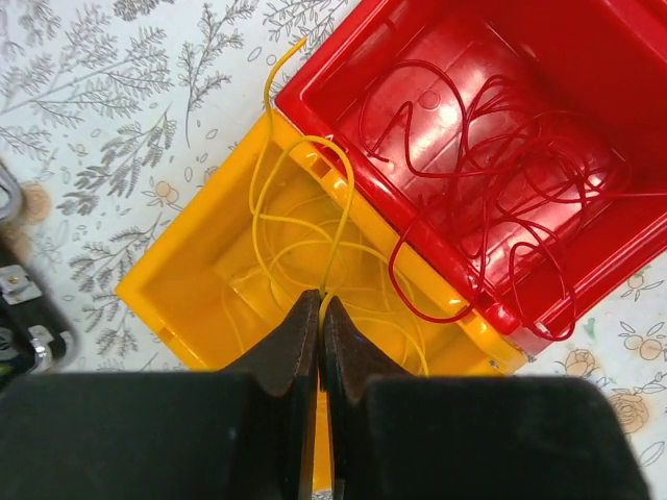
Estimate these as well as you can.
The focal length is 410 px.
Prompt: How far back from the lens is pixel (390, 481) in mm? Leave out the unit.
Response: 29

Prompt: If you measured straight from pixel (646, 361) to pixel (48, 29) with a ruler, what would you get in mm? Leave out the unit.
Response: 432

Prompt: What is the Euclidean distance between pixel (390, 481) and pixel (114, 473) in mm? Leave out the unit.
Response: 20

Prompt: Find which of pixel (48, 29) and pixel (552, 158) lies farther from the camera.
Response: pixel (48, 29)

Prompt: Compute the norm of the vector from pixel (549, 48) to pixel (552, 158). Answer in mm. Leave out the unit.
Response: 59

